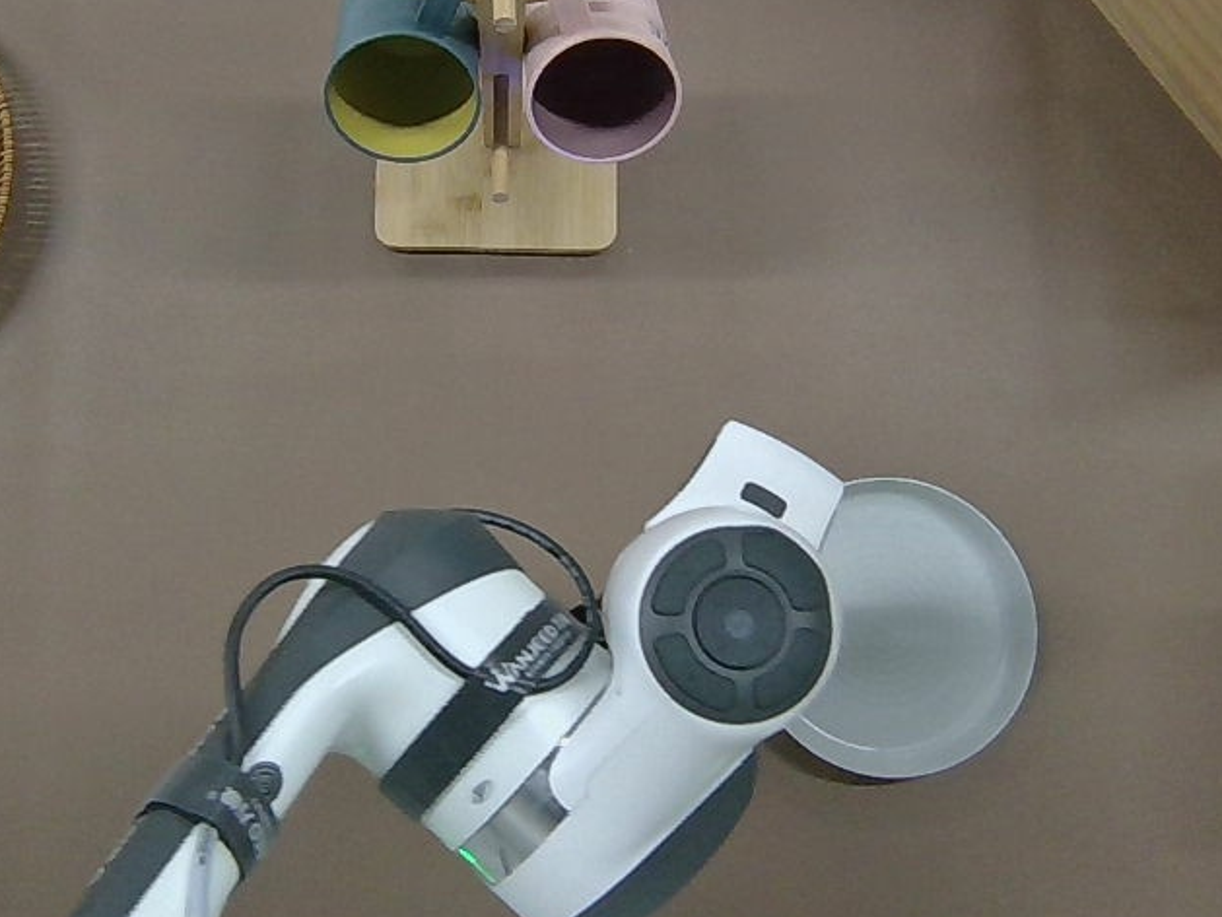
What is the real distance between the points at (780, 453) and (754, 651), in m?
0.18
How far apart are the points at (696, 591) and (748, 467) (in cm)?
16.4
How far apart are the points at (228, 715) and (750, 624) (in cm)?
18.3
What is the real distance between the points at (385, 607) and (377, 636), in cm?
1.1
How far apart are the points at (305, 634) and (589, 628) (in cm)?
24.5
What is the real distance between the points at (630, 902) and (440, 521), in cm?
15.4
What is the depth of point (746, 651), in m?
0.46
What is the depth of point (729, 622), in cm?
45.8
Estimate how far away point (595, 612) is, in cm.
75.6
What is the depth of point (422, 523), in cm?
51.6
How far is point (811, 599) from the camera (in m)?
0.47
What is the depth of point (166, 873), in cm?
42.3
